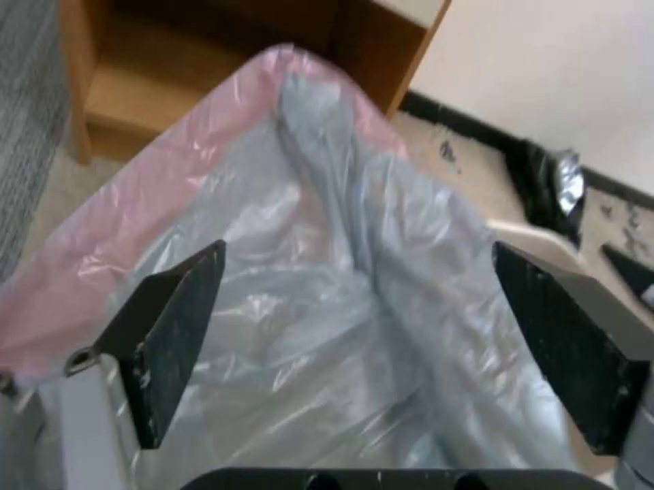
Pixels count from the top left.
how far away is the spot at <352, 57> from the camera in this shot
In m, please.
About 0.595 m.
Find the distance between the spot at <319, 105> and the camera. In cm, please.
Around 20.4 cm.
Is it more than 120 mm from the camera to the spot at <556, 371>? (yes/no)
No.
